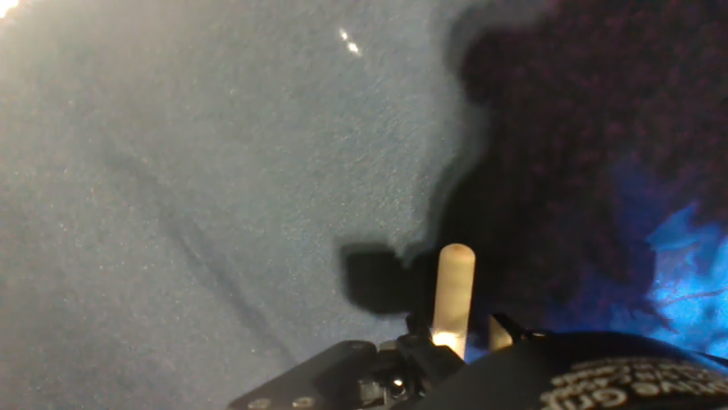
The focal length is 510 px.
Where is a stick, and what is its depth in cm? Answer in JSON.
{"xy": [456, 269], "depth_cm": 21.9}
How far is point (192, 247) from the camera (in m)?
0.234
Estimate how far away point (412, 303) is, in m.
0.236
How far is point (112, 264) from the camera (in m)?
0.239
